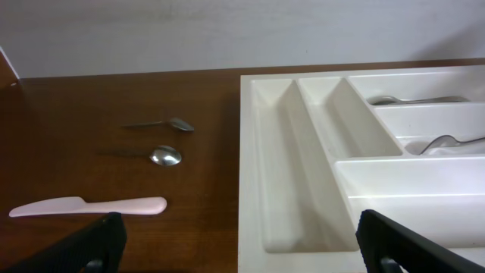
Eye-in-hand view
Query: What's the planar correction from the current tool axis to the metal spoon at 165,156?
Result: left by 4.1 inches and down by 3.7 inches
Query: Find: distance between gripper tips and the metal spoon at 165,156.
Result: 10.0 inches
